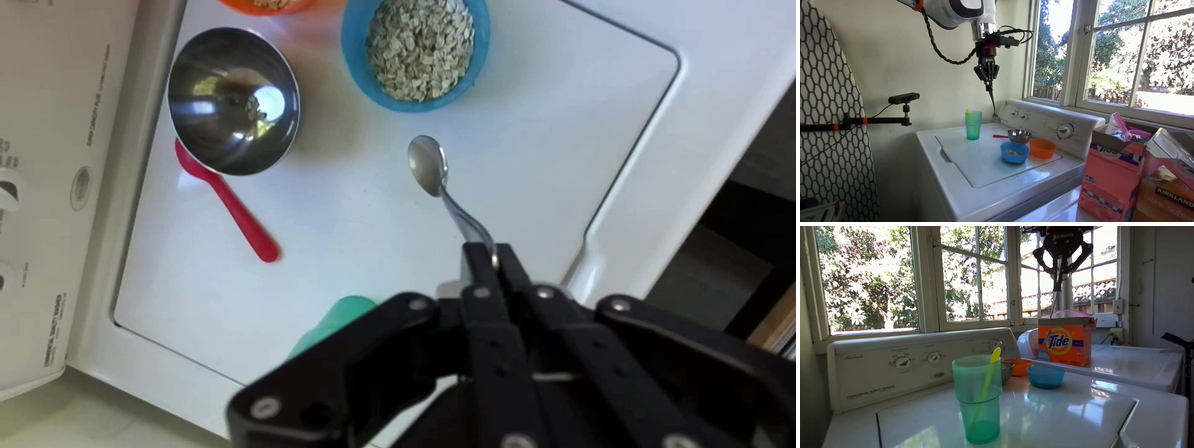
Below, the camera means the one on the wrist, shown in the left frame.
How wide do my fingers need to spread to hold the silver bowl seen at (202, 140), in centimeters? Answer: 10.8 centimeters
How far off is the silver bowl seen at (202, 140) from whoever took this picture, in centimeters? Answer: 40.0 centimeters
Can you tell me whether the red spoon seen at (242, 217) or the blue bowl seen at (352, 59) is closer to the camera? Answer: the blue bowl
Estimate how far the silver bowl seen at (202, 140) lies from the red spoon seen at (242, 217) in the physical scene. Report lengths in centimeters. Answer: 9.5 centimeters
